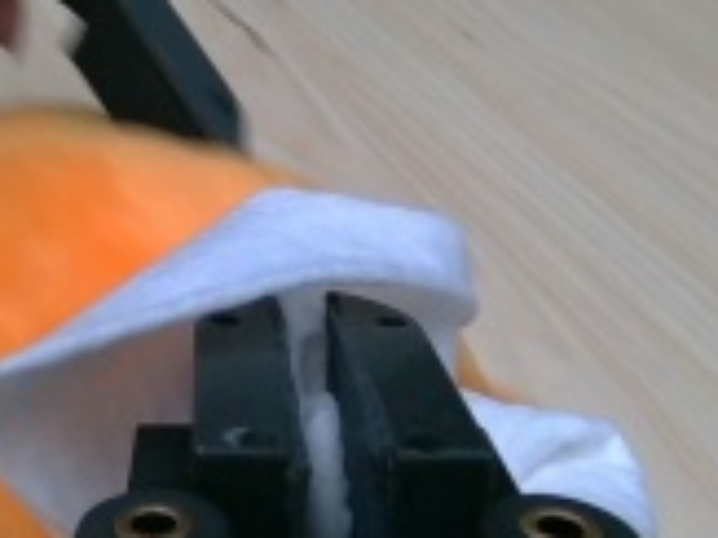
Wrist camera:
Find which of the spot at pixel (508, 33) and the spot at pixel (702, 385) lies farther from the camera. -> The spot at pixel (508, 33).
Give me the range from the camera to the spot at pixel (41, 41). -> 0.365 metres.
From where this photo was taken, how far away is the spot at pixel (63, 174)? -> 0.126 metres.
